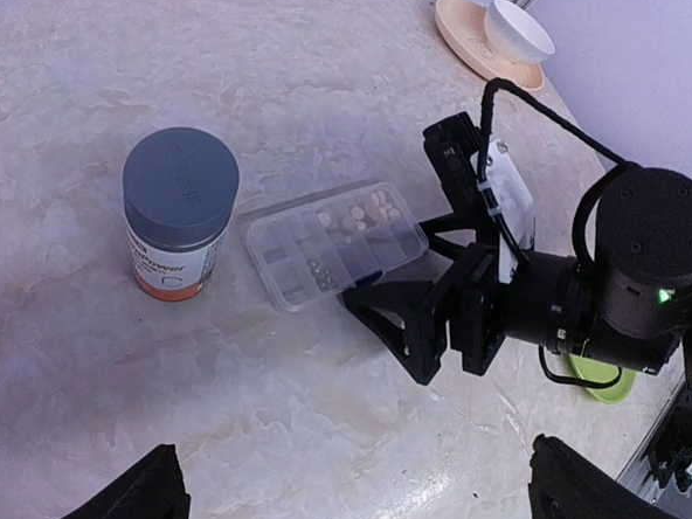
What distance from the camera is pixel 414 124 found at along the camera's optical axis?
1.318 ft

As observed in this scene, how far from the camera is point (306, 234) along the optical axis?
0.992 ft

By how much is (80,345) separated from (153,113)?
18.3 centimetres

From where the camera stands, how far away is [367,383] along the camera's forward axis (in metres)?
0.276

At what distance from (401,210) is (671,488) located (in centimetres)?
52.4

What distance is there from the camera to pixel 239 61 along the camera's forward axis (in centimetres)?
34.3

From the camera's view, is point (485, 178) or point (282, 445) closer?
point (485, 178)

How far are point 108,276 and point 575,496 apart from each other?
261mm

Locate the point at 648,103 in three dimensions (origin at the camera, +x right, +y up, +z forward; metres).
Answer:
(0.514, 0.269, 0.538)

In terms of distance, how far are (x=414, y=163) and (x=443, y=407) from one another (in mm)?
220

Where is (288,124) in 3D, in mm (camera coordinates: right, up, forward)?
(-49, 114, 336)

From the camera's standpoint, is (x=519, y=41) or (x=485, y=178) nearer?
(x=485, y=178)

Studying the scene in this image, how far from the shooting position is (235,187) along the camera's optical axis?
6.70 inches

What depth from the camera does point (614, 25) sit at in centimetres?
54.3

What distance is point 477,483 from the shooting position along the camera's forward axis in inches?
10.96

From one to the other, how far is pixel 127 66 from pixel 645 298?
39.2cm

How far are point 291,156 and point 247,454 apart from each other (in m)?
0.223

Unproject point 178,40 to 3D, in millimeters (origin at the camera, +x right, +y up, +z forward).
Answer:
(-156, 203, 325)

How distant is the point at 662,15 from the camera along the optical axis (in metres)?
0.461

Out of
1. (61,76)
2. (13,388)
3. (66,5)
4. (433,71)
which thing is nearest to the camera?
(13,388)

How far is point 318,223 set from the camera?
1.015 ft

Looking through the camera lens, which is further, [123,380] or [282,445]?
[282,445]

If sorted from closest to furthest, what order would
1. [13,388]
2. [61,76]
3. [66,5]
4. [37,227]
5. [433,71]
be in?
1. [13,388]
2. [37,227]
3. [61,76]
4. [66,5]
5. [433,71]
